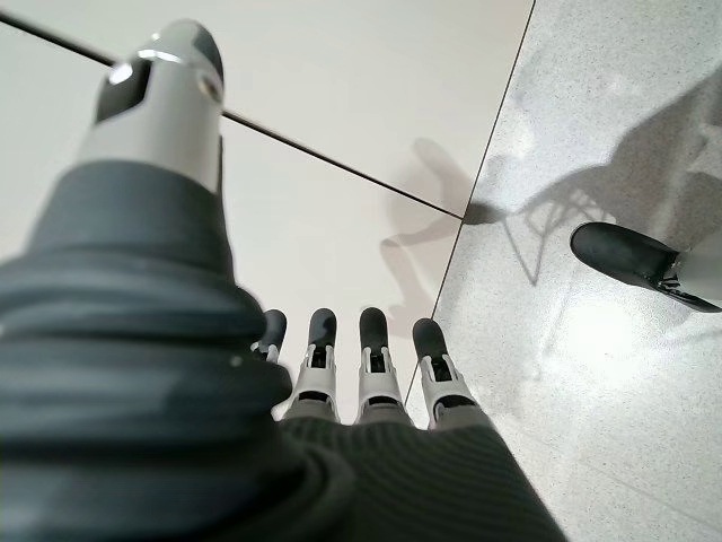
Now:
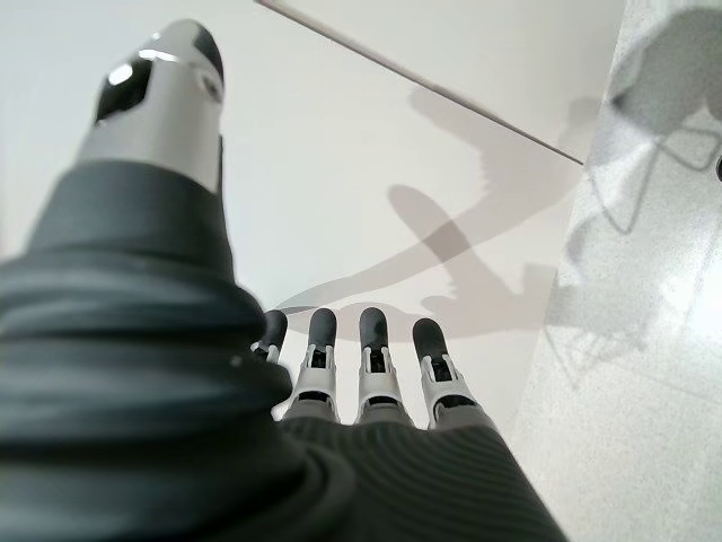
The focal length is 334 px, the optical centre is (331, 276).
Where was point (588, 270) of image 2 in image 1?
[462, 316]
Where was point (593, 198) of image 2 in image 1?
[471, 249]
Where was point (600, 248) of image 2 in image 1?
[473, 297]
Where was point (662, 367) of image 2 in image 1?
[518, 414]
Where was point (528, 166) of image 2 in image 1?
[401, 215]
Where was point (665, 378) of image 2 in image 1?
[519, 425]
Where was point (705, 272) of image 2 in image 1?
[557, 329]
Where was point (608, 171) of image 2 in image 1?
[484, 226]
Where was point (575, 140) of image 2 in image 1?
[452, 195]
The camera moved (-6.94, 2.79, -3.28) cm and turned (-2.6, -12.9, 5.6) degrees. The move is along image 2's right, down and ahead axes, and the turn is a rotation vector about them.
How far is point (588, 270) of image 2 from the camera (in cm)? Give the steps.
Same point in image 1: (462, 316)
Lens distortion: small
With the camera's turn undone = (462, 316) rotated by (2.6, 12.9, -5.6) degrees = (561, 286)
Shift in x = 561 − 588 = -27 px
Pixels from centre = 561 − 331 = 230 px
Depth = (focal length × move right − pixels from centre × move ahead) ÷ shift = (334 × (-6.94) − 230 × (-3.28)) ÷ (-27) = (-2317.96 − (-754.4)) ÷ (-27) = -1563.56 ÷ (-27) = 57.9 cm
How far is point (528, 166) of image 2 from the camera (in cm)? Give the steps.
Same point in image 1: (401, 215)
Lens distortion: small
With the camera's turn undone = (401, 215) rotated by (2.6, 12.9, -5.6) degrees = (478, 183)
Shift in x = 478 − 528 = -50 px
Pixels from centre = 478 − 331 = 147 px
Depth = (focal length × move right − pixels from centre × move ahead) ÷ shift = (334 × (-6.94) − 147 × (-3.28)) ÷ (-50) = (-2317.96 − (-482.16)) ÷ (-50) = -1835.8 ÷ (-50) = 36.7 cm
